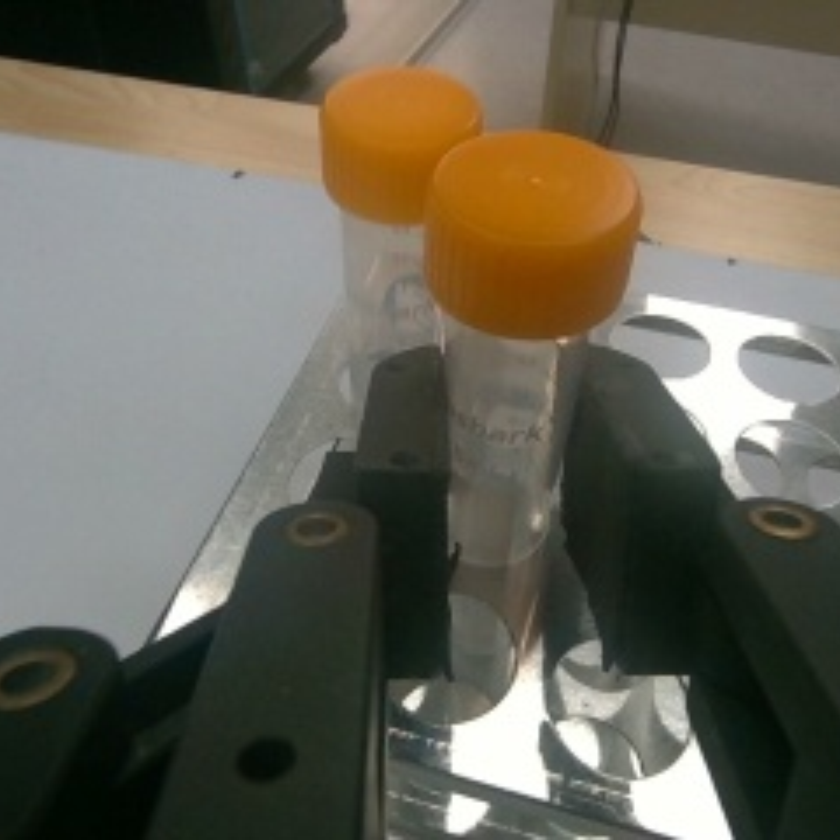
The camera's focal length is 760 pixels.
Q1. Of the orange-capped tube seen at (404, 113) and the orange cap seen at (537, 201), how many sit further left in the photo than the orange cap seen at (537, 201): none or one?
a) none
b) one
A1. b

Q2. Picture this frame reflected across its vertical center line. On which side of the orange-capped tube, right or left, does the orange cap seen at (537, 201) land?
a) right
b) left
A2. b

